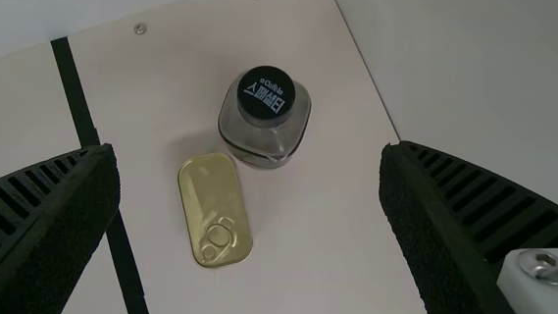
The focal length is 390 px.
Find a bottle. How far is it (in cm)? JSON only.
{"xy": [267, 107], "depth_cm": 25.1}
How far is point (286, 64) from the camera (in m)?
0.434
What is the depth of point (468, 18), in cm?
26.1
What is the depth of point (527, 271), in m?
0.060
